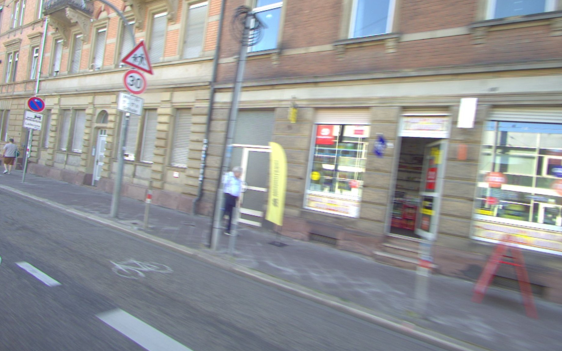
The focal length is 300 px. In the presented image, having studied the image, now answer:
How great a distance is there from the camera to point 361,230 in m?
6.87

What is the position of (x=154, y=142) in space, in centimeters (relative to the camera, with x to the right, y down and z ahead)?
(-459, -116, 1112)

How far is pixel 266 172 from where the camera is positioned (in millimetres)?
8642

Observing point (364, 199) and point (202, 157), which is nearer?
point (364, 199)

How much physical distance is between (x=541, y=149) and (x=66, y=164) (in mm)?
17654

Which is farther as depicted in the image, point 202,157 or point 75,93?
point 75,93

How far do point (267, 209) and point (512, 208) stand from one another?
214 inches

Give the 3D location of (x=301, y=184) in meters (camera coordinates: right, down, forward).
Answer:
(0.53, 0.22, 7.78)

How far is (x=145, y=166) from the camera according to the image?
1135 centimetres

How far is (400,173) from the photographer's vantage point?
11240mm

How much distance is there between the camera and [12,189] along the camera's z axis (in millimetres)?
10434

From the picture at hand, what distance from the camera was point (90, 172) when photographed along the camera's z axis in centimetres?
1362

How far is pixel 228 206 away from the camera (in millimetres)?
7174

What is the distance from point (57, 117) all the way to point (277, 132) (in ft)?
43.4

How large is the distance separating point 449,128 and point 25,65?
2250 cm

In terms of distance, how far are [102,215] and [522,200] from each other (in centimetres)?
1004

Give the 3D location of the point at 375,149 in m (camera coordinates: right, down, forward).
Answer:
(1.94, -0.51, 6.18)

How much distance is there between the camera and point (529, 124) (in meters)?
5.76

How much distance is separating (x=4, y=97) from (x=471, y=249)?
2547cm

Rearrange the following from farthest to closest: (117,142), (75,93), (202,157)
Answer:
1. (75,93)
2. (117,142)
3. (202,157)

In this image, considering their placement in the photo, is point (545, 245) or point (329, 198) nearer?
point (545, 245)

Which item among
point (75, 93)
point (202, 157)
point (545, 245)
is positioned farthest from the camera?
point (75, 93)

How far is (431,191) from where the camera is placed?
688cm
